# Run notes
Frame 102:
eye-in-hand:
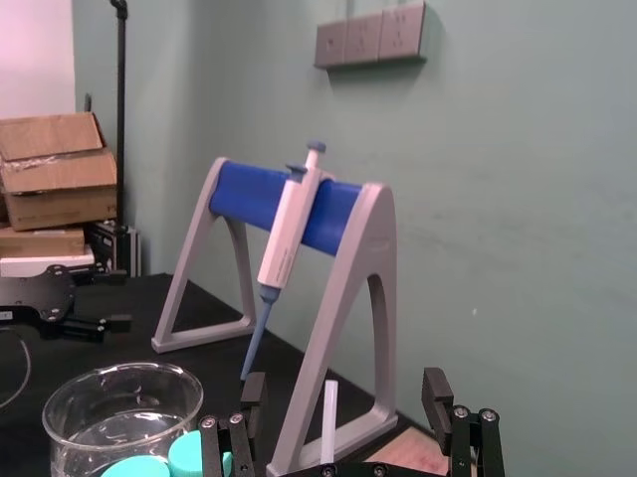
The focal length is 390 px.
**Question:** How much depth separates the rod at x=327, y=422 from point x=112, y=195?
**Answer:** About 1.528 m.

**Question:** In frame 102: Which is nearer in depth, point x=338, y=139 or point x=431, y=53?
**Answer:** Point x=431, y=53.

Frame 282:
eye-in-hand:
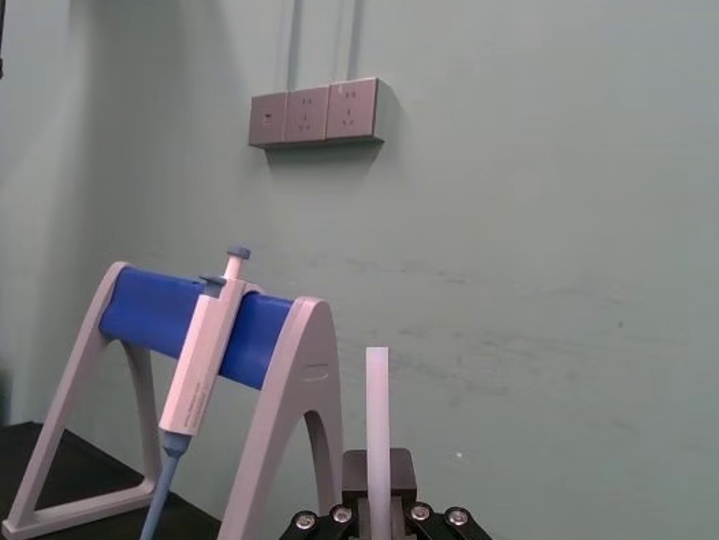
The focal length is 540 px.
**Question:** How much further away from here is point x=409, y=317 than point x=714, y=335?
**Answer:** About 0.209 m.

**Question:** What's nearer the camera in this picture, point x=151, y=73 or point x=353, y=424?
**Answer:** Point x=353, y=424.

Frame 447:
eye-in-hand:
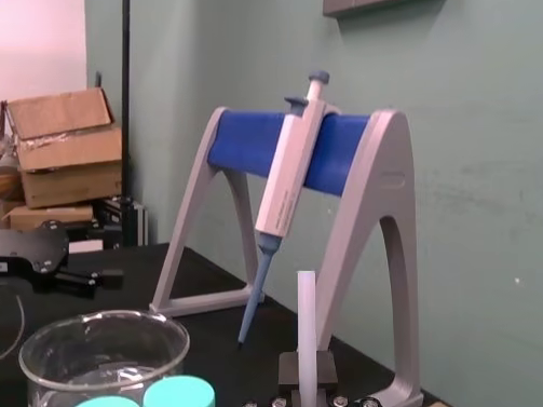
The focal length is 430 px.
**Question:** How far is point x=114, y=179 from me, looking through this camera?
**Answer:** About 1.857 m.

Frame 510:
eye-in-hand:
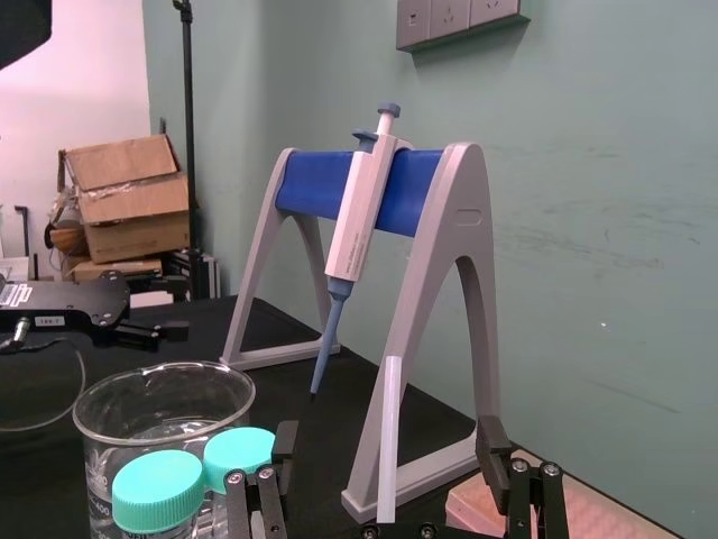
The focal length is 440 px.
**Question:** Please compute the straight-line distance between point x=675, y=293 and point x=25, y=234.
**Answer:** About 2.658 m.

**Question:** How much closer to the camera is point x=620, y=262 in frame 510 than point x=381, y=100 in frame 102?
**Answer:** 0.193 m.

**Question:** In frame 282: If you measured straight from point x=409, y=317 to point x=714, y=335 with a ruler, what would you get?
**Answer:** About 0.363 m.

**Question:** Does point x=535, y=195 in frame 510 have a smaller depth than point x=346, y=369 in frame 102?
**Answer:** Yes.

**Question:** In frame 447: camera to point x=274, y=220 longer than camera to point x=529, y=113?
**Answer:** No.

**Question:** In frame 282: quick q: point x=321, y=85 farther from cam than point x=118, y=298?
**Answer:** Yes.

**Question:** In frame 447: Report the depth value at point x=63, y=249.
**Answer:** About 0.408 m.

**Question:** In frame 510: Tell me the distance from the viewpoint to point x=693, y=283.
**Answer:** About 0.528 m.

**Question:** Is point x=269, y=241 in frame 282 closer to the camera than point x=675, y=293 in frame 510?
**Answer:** No.

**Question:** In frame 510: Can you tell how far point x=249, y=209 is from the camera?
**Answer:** About 1.511 m.

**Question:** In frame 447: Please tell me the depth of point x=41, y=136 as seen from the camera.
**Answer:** About 1.675 m.

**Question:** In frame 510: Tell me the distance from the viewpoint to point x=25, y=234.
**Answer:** About 2.186 m.

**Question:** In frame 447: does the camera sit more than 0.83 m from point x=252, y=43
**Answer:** Yes.

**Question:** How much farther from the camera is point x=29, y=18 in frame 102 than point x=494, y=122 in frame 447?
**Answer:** 1.407 m.

